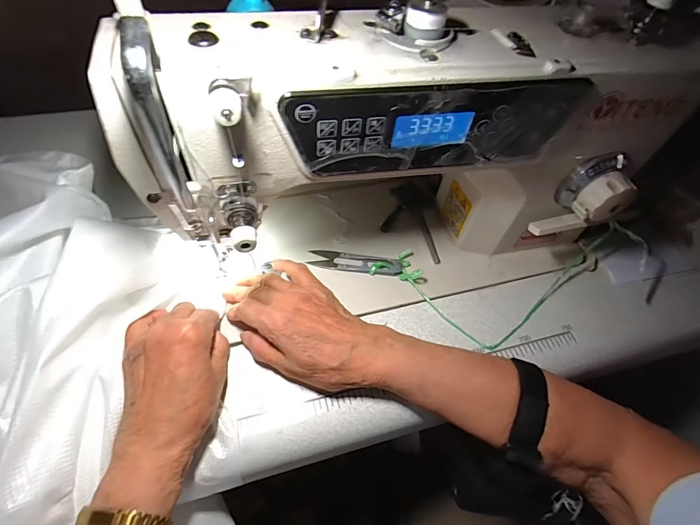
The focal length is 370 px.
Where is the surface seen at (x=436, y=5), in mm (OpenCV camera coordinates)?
(53, -160, 230)

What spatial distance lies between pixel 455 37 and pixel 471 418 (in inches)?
10.80

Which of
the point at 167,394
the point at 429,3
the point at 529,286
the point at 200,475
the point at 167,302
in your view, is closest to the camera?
the point at 429,3

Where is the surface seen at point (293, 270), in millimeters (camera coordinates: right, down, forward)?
(-53, 7, 350)

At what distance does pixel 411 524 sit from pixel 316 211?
42.8cm

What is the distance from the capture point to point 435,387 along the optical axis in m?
0.289

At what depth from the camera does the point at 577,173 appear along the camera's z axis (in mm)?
326

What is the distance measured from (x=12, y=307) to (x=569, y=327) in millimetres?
463

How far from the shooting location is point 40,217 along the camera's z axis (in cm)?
29.8

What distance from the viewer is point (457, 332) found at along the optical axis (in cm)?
35.7

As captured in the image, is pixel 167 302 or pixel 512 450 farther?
pixel 167 302

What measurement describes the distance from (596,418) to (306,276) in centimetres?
25.4

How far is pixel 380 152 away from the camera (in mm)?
256

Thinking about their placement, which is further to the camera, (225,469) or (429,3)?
(225,469)

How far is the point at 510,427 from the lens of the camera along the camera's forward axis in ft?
0.927

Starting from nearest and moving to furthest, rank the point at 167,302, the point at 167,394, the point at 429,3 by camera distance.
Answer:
the point at 429,3
the point at 167,394
the point at 167,302

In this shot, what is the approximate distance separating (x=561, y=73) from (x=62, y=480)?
418 mm

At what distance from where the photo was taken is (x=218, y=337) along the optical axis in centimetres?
31.5

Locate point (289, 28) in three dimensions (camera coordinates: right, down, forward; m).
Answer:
(-0.038, -0.146, 0.231)

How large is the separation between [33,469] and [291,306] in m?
0.190

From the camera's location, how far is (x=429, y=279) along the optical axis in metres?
0.392

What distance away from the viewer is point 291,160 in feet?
0.815

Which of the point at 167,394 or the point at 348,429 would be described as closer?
the point at 167,394
